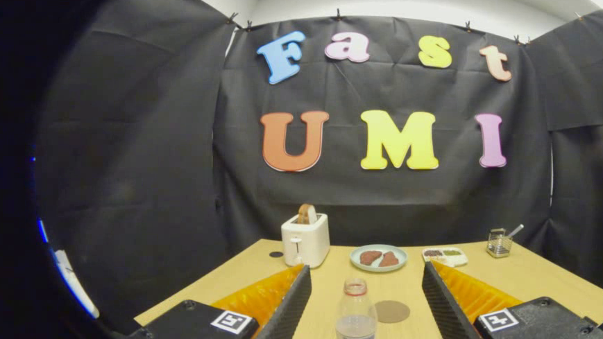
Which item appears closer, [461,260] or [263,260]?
[461,260]

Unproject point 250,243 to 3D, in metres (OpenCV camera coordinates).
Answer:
(-0.275, 0.411, 1.068)

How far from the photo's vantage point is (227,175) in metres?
1.102

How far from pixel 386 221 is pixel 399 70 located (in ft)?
2.739

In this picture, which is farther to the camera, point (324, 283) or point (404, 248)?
point (404, 248)

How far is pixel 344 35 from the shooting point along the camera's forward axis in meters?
1.024

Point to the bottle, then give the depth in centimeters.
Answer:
(356,323), 22.7 centimeters

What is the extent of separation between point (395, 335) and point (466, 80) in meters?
1.254

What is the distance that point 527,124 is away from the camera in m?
0.729

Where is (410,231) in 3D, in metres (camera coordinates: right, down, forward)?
(0.464, 0.312, 0.875)

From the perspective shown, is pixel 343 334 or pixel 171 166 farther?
pixel 171 166

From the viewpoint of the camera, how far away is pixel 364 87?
97.9 cm

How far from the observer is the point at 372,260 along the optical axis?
68.2cm

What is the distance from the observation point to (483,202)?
0.798 metres

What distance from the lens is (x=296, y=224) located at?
2.402 feet

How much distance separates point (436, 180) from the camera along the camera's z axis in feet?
2.824

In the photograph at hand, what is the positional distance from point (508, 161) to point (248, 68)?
4.858 ft

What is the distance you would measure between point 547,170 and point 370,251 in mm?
1109
